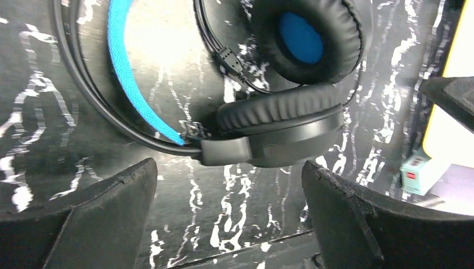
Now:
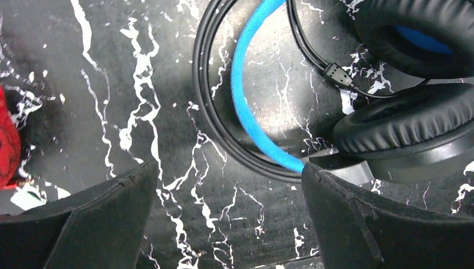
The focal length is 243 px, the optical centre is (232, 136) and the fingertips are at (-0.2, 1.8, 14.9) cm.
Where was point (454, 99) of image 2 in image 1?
[323, 88]
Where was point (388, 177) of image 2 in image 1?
[265, 156]
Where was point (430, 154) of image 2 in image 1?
[302, 130]
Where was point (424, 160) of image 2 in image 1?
[297, 136]
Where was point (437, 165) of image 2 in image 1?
[307, 143]
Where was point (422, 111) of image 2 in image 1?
[299, 91]
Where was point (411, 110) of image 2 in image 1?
[289, 90]
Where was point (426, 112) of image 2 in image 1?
[302, 92]
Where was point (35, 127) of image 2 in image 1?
out of view
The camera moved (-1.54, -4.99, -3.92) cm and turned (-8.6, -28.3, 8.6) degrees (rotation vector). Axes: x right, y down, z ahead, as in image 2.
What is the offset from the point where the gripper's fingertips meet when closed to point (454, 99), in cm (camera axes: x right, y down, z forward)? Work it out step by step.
Same point in image 1: (323, 88)
Lens distortion: small
Corrected for the turn = (323, 88) rotated by (8.6, 28.3, -8.6) degrees = (505, -14)
Disparity in y = -14 - 99 = -113 px
Pixels from centre = -14 - 136 = -150 px
Depth = (focal length · move down - pixels from centre · move ahead) / disparity = (243 · (-4.99) - (-150) · (-3.92)) / (-113) = (-1212.57 - 588) / (-113) = -1800.57 / (-113) = 15.9 cm
Right of the camera ≈ 14.8 cm
Down from the camera ≈ -2.5 cm
Offset = (right, down, depth) - fingertips = (14.8, -2.5, 15.9) - (-0.2, 1.8, 14.9) = (15.0, -4.3, 1.0) cm
Is that point where the fingertips would close? no
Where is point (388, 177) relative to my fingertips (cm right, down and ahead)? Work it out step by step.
Same point in image 1: (265, 156)
Lens distortion: small
Corrected for the turn = (265, 156) rotated by (8.6, 28.3, -8.6) degrees = (409, 102)
Disparity in y = 102 - 177 = -75 px
Pixels from centre = 102 - 136 = -34 px
Depth = (focal length · move down - pixels from centre · move ahead) / disparity = (243 · (-4.99) - (-34) · (-3.92)) / (-75) = (-1212.57 - 133.28) / (-75) = -1345.85 / (-75) = 17.9 cm
Right of the camera ≈ 11.7 cm
Down from the camera ≈ 3.1 cm
Offset = (right, down, depth) - fingertips = (11.7, 3.1, 17.9) - (-0.2, 1.8, 14.9) = (11.9, 1.3, 3.0) cm
Is that point where the fingertips would close? no
